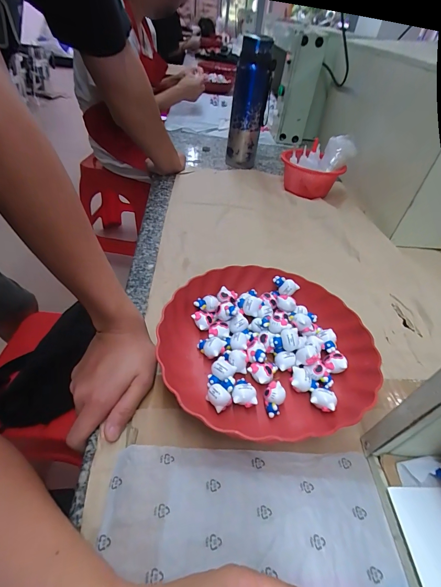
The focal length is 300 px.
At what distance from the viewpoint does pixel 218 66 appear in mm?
2133

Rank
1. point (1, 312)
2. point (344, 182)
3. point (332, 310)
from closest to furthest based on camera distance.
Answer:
1. point (332, 310)
2. point (1, 312)
3. point (344, 182)

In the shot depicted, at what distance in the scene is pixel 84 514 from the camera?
24.6 centimetres

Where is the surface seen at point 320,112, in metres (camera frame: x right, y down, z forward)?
(0.357, -0.648, 1.081)

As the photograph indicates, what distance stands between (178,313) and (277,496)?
0.703 ft

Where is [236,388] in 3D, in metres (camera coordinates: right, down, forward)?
(0.017, 0.099, 0.313)

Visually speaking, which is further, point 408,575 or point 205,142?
point 205,142

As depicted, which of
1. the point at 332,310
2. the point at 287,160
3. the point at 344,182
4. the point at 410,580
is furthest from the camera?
the point at 344,182

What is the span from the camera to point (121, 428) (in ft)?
0.954

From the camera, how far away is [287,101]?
1.035m

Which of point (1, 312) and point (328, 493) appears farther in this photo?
point (1, 312)

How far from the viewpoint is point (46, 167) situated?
24.6cm

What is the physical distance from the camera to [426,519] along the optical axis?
251 millimetres

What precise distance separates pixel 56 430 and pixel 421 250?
78.0cm

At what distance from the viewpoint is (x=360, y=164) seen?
798 millimetres

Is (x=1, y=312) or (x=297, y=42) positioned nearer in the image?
(x=1, y=312)

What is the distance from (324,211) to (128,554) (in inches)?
25.09

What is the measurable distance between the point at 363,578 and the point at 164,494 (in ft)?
0.545

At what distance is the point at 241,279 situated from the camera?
43.6 centimetres

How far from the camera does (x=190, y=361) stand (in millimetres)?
354

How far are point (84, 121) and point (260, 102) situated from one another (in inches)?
37.89

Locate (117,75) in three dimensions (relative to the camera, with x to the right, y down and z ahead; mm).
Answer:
(-176, -372, 515)

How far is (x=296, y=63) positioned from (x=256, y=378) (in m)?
1.025
